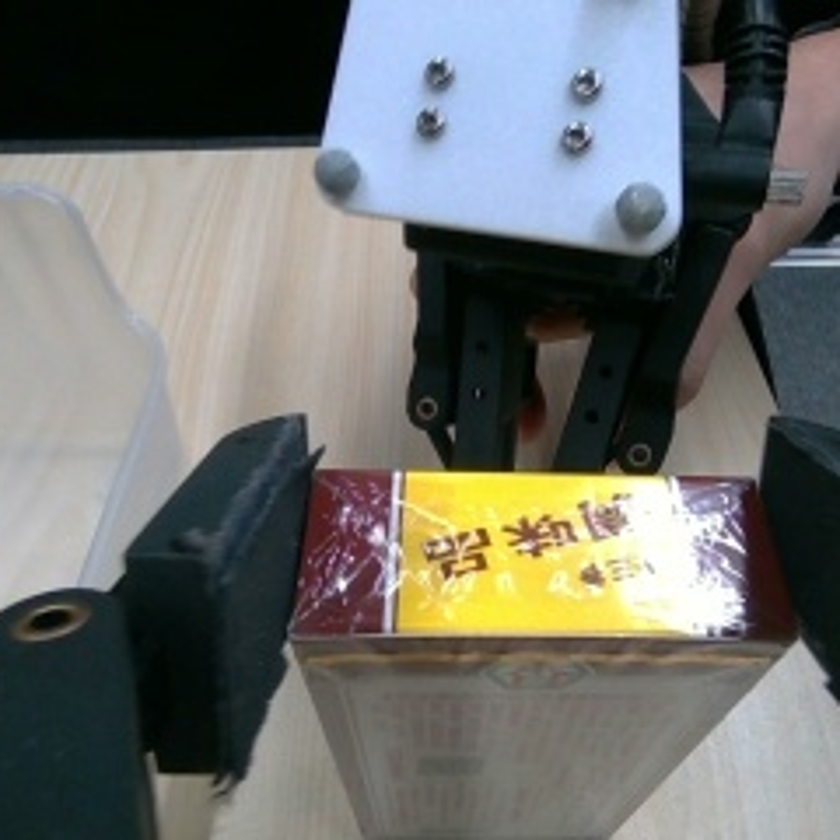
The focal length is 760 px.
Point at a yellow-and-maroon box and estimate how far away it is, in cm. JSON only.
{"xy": [544, 617], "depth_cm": 8.0}
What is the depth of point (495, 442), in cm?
17.8
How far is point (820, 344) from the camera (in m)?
1.16
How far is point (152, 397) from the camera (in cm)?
20.3
